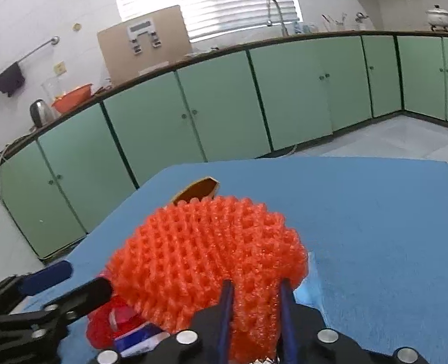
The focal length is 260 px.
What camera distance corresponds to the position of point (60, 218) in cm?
141.3

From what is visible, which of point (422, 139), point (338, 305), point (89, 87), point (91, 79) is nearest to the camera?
point (338, 305)

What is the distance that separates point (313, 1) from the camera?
189.3 cm

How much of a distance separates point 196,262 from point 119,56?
1.663m

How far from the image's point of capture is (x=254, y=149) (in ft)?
5.457

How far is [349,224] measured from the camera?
0.244 meters

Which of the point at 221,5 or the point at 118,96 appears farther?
the point at 221,5

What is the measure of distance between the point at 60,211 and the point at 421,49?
2794 mm

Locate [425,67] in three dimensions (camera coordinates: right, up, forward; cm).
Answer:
(151.9, 99.2, 148.2)

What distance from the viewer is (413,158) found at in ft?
4.137

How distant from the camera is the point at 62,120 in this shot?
4.091 feet

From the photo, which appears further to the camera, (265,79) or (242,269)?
(265,79)

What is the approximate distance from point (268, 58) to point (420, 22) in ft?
5.947

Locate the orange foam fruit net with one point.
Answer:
(209, 257)

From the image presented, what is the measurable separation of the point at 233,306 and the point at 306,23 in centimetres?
246.5

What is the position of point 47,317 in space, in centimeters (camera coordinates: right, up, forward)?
(-9.9, -6.7, 10.5)

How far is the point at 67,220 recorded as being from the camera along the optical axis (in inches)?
56.39

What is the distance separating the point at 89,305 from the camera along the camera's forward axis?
0.134m
